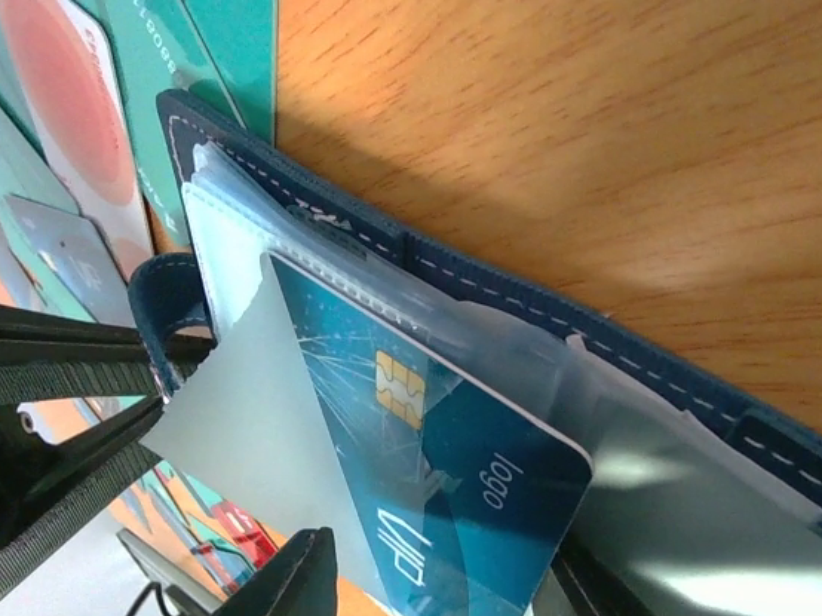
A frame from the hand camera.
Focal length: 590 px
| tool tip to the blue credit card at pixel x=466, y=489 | 19 millimeters |
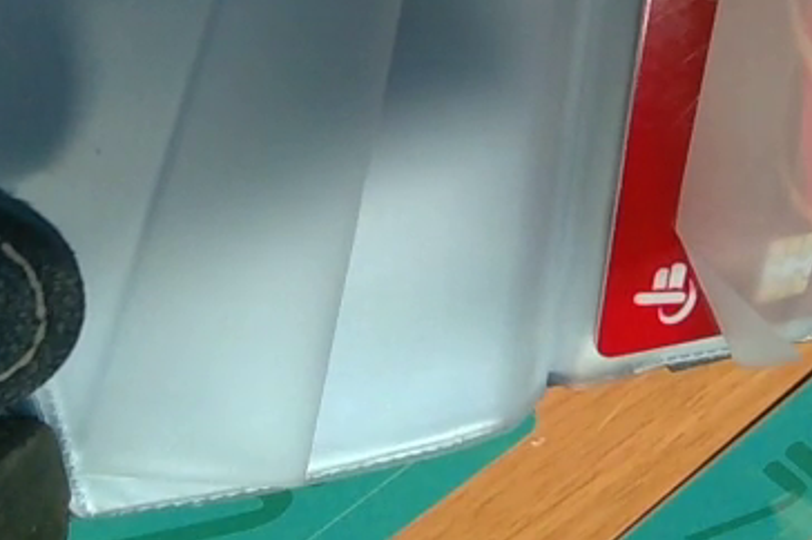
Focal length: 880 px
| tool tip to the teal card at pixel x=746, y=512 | 105 millimeters |
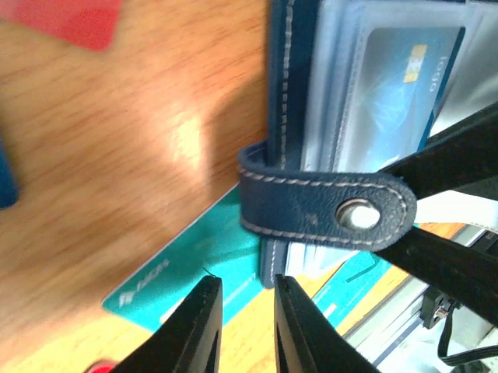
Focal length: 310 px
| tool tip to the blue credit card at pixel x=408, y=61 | 86 millimeters |
